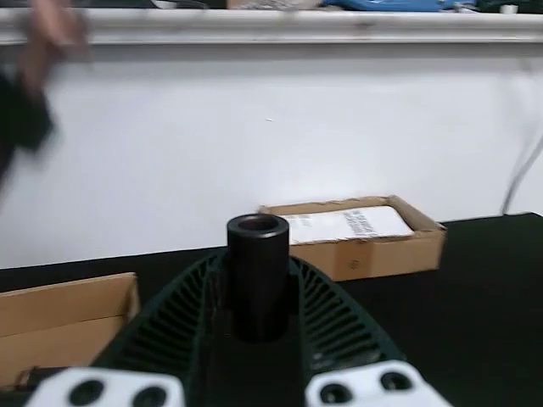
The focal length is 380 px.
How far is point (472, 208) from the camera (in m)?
0.563
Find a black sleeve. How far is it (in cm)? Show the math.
Pixel: (256, 242)
Endpoints: (257, 213), (257, 341)
Span in the image = 341 - 213 = 128 px
Actual span ~ 4.1 cm
Distance = focal length * actual span / span in the image = 380 * 4.1 / 128 = 12.2 cm
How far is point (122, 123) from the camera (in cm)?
41.4
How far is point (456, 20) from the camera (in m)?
0.432
